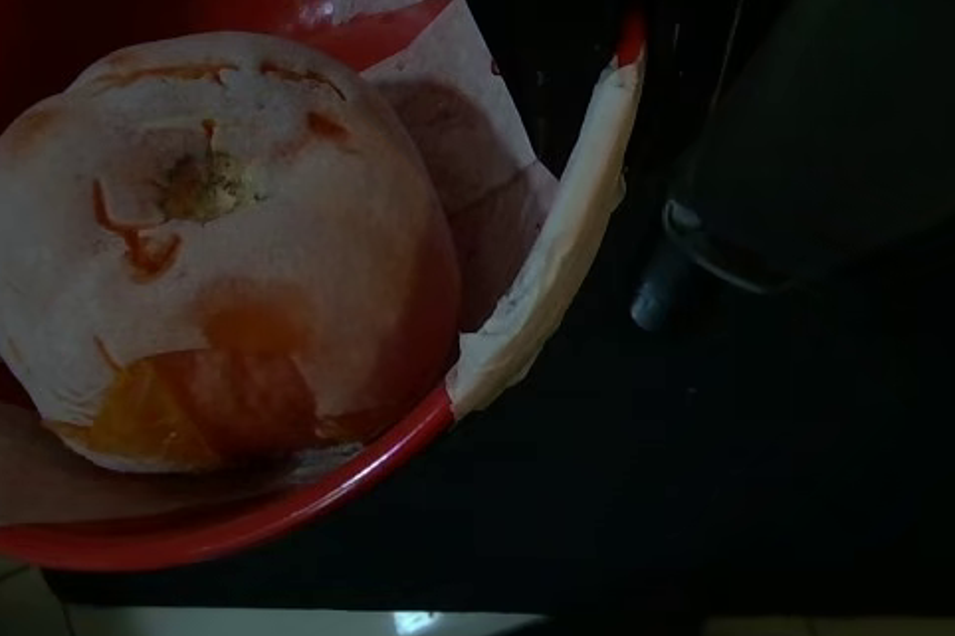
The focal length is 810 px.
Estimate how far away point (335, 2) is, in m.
0.136
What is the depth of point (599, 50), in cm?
6.8
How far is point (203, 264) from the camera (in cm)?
8.9
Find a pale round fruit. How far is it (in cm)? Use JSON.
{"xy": [216, 266], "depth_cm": 8.9}
